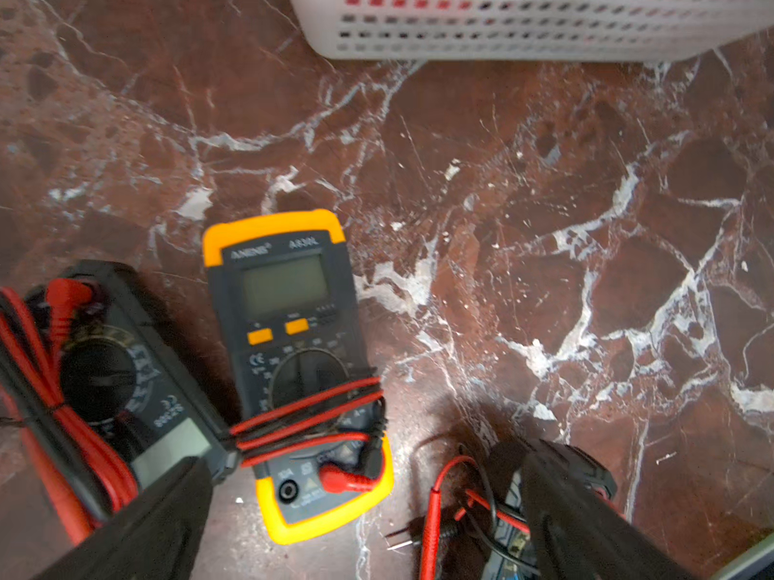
Input: Someone told to hand over the left one of the yellow-cased multimeter near <300, 351> and the big round dial near <112, 371>, as seen in this photo, gives the yellow-cased multimeter near <300, 351>. Was that wrong?
Output: yes
Input: A person faces the camera. To push the big round dial near <112, 371> toward the yellow-cased multimeter near <300, 351>, which way should they slide it, their right or left?
Output: left
